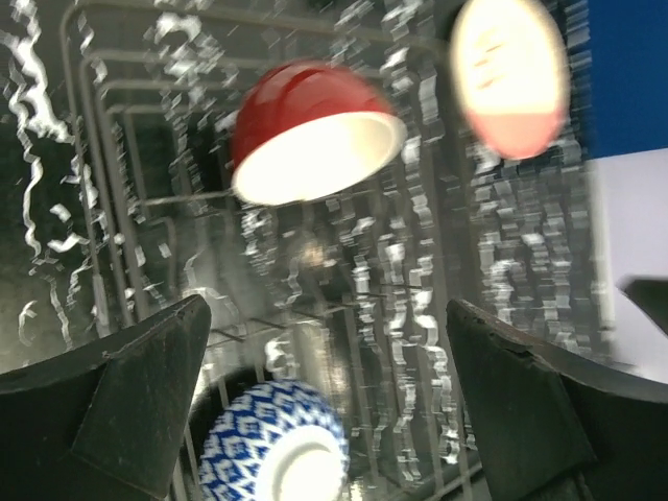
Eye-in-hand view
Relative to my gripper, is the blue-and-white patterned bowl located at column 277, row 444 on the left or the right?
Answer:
Left
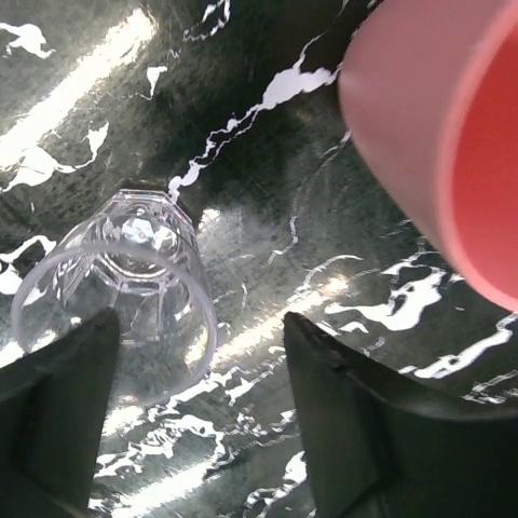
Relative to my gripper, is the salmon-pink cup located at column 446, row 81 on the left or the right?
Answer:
Right
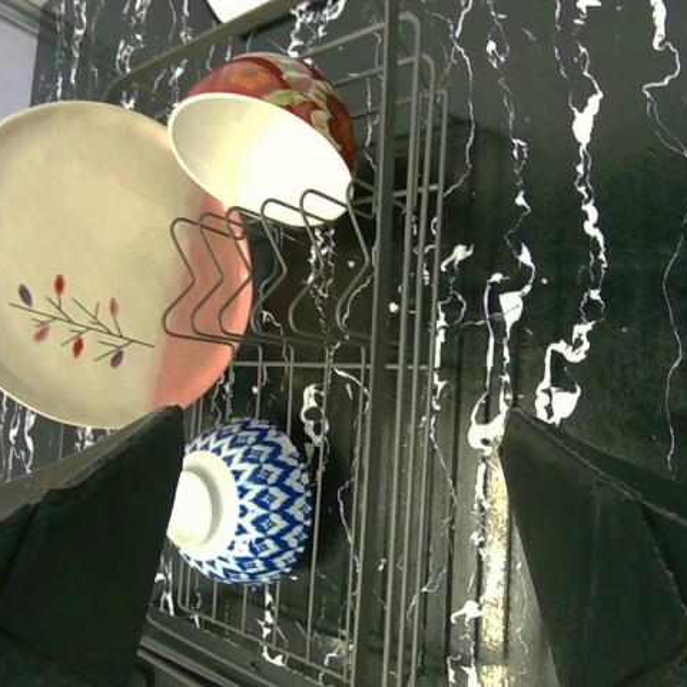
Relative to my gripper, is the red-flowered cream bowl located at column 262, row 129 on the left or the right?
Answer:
Left
